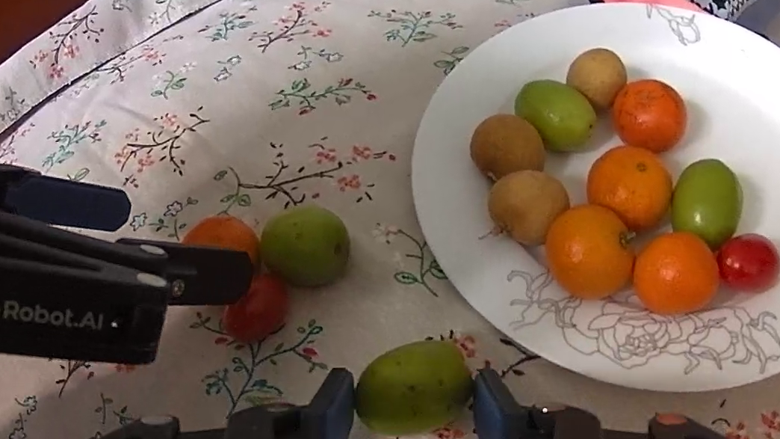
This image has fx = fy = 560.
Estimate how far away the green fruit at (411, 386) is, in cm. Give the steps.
Real span ~ 2.4 cm
Edge pixels: (398, 347), (426, 431)
Span in the image = sqrt((426 - 398)**2 + (431 - 347)**2) = 89 px
Depth = focal length * real span / span in the image = 560 * 2.4 / 89 = 15.1 cm
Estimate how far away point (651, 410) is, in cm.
16.8
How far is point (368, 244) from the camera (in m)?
0.218
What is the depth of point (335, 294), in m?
0.206
